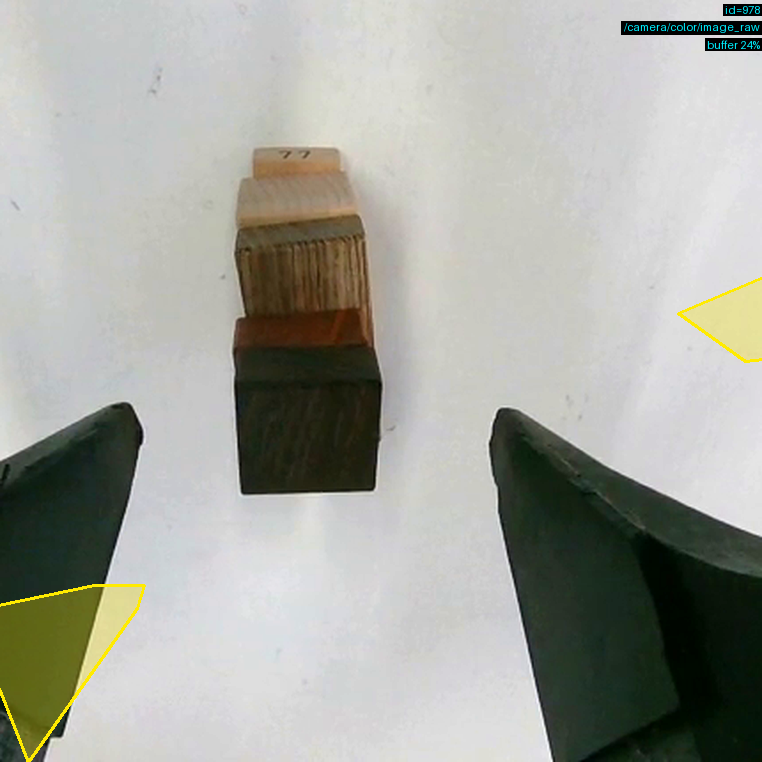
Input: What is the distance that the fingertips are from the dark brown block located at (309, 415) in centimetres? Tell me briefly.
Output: Approximately 0.5 centimeters.
